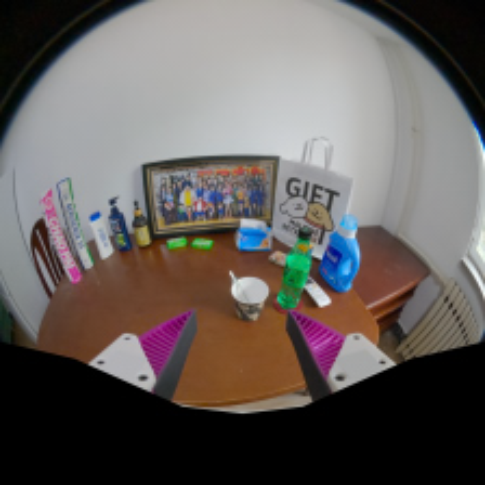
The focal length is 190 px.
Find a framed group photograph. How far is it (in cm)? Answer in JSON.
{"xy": [200, 193], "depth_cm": 80.6}
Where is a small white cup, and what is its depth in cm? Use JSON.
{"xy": [250, 295], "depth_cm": 50.2}
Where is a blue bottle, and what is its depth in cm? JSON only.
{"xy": [341, 260], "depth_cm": 53.6}
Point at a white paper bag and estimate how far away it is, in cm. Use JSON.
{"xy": [315, 198], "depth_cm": 64.3}
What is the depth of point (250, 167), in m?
0.816
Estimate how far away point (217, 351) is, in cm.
39.9
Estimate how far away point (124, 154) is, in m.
0.675
